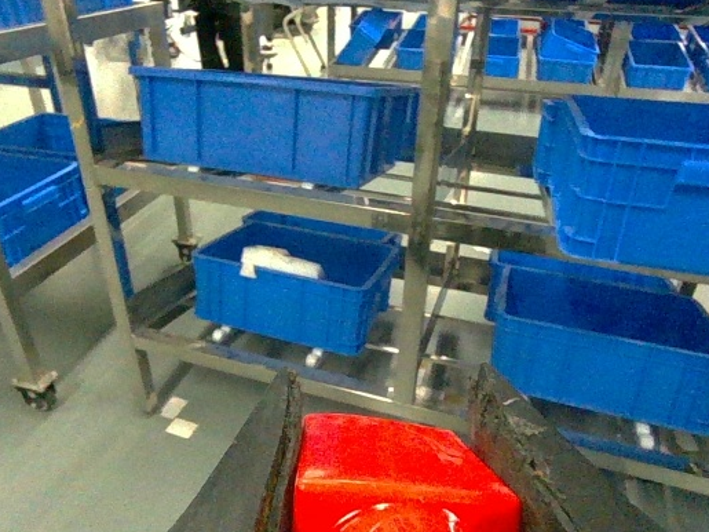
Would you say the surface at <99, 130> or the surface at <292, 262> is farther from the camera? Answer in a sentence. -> I think the surface at <292, 262>.
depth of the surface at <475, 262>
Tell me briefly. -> Close to 1.77 m.
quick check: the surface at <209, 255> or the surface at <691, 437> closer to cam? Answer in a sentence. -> The surface at <691, 437> sits closer.
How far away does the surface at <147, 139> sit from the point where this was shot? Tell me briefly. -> Looks like 1.06 m.
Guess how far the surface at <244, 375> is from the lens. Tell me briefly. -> Depth: 1.21 m.
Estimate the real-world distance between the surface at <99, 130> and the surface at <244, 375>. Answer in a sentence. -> My estimate is 0.58 m.
